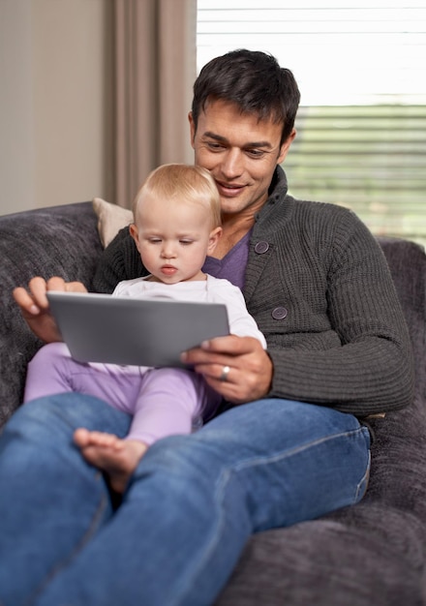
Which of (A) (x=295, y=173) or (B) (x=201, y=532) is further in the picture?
(A) (x=295, y=173)

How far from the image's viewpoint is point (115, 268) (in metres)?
1.94

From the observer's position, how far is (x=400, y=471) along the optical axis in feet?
5.63

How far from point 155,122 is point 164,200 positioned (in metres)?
2.26

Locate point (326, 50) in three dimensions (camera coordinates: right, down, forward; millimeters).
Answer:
(523, -1160, 3848)

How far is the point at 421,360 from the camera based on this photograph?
212cm

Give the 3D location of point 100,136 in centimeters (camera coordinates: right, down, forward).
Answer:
(-51, -76, 382)

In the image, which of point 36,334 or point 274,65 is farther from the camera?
point 274,65

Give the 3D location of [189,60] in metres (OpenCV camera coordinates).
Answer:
(-0.11, -1.09, 3.75)

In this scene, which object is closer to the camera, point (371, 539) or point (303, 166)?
point (371, 539)

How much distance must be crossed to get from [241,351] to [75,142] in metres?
2.64

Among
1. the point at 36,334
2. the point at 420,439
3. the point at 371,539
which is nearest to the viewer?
the point at 371,539

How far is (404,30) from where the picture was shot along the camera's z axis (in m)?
3.80

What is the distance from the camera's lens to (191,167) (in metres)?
1.69

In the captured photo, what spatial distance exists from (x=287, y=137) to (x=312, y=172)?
6.72ft

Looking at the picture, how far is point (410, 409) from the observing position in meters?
2.01

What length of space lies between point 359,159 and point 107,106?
47.0 inches

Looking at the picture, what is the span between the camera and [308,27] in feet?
12.6

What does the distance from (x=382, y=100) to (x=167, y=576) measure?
3.25m

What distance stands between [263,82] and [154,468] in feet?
3.33

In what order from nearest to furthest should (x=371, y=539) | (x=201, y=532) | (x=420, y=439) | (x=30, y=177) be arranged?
(x=201, y=532) < (x=371, y=539) < (x=420, y=439) < (x=30, y=177)

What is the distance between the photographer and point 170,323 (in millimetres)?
1343

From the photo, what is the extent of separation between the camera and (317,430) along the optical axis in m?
1.47
